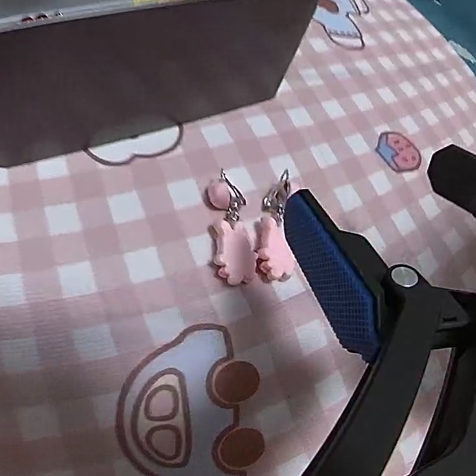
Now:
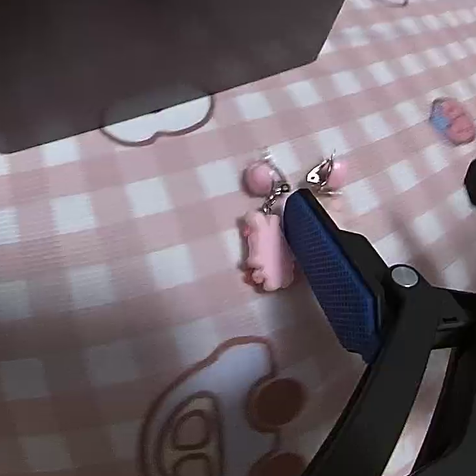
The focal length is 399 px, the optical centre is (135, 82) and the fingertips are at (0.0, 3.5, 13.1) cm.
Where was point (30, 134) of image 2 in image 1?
[28, 152]
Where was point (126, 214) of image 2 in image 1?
[107, 220]
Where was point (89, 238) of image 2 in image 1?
[76, 239]
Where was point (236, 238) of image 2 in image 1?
[206, 241]
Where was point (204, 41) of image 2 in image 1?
[177, 80]
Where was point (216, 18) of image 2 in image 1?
[188, 62]
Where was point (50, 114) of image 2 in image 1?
[45, 136]
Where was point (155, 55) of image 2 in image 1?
[135, 91]
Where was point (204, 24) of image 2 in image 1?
[177, 67]
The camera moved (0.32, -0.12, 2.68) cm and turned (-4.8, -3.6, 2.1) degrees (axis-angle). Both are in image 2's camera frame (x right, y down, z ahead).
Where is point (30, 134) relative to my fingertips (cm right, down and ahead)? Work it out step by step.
Match in image 1: (28, 152)
Lens distortion: small
Without the rotation = (28, 152) rotated by (4.8, 3.6, -2.1) degrees = (57, 121)
Shift in x = 57 - 30 = 27 px
Pixels from centre = 57 - 135 = -78 px
Depth = (focal length · move right - pixels from centre · move ahead) / shift = (399 · 0.32 - (-78) · 2.68) / 27 = (127.68 - (-209.04)) / 27 = 336.72 / 27 = 12.5 cm
Right of the camera = (x - centre x) · depth / focal length = (30 - 135) · 12.5 / 399 = -3.3 cm
Down from the camera = (y - centre y) · depth / focal length = (134 - 82) · 12.5 / 399 = 1.6 cm
Offset = (right, down, depth) - fingertips = (-3.3, 1.6, 12.5) - (0.0, 3.5, 13.1) = (-3.3, -1.9, -0.6) cm
Between the fingers? no
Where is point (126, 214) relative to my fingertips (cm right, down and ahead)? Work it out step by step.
Match in image 1: (107, 220)
Lens distortion: too large to triangulate
Depth ≈ 11.8 cm
Right of the camera ≈ -0.3 cm
Down from the camera ≈ 4.1 cm
Offset = (right, down, depth) - fingertips = (-0.3, 4.1, 11.8) - (0.0, 3.5, 13.1) = (-0.3, 0.6, -1.3) cm
Between the fingers? yes
